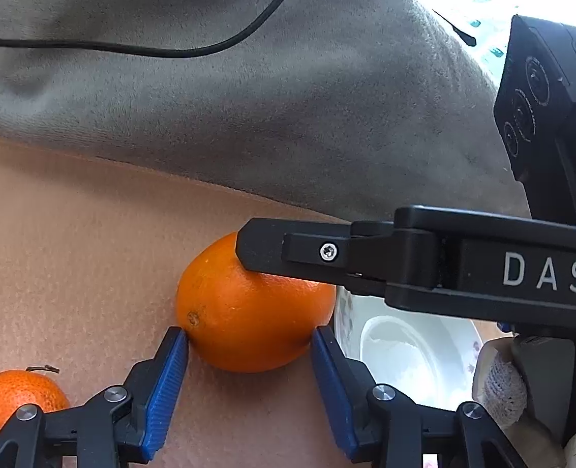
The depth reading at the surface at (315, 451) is 0.130m.
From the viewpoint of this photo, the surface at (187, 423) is 0.110m away.
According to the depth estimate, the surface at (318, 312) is 0.120m from the camera.
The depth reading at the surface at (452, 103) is 0.174m.
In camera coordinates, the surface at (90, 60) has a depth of 0.121m.
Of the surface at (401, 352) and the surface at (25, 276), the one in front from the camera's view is the surface at (25, 276).
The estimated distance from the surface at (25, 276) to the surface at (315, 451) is 0.167m.
